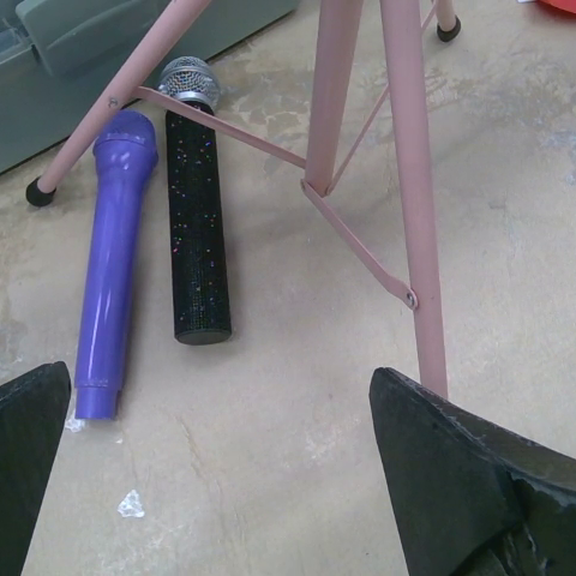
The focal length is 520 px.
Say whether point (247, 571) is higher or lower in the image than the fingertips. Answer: Lower.
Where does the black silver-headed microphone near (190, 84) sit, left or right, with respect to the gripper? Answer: Left.
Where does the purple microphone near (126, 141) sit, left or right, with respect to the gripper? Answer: Left.
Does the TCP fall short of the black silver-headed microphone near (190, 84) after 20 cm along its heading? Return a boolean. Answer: True
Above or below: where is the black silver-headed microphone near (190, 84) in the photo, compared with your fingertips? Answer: Above.
